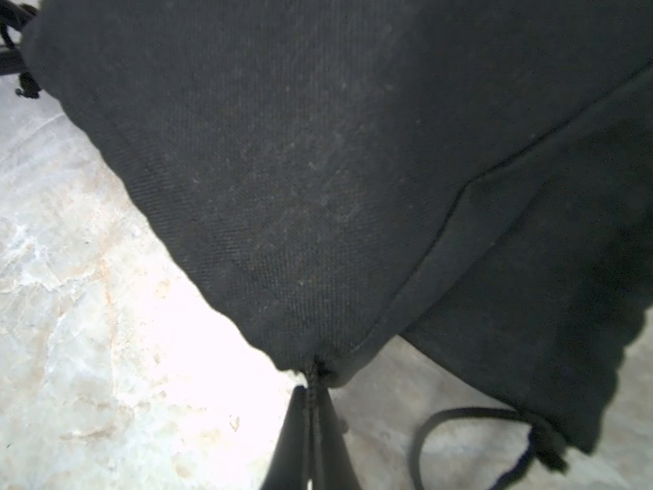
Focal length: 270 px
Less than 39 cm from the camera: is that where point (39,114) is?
yes
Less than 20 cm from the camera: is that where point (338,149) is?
yes
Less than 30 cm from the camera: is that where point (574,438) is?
yes
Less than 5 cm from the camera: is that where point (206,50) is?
no
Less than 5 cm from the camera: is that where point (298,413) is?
no
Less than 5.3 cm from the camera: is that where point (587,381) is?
no
